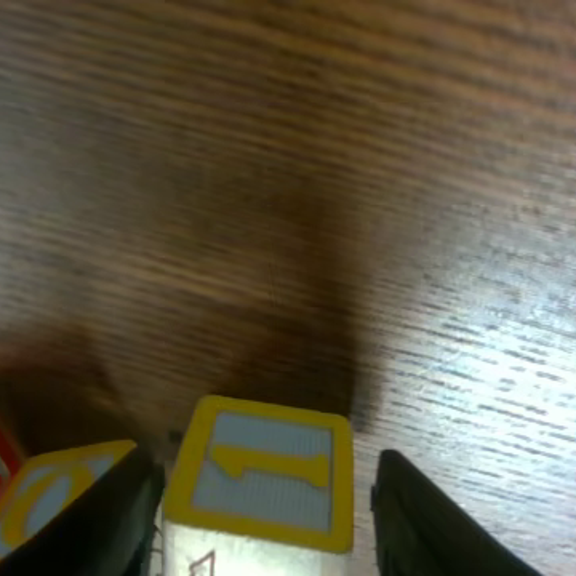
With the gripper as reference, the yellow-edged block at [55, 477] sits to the left.
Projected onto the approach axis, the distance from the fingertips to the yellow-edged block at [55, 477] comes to 9mm.
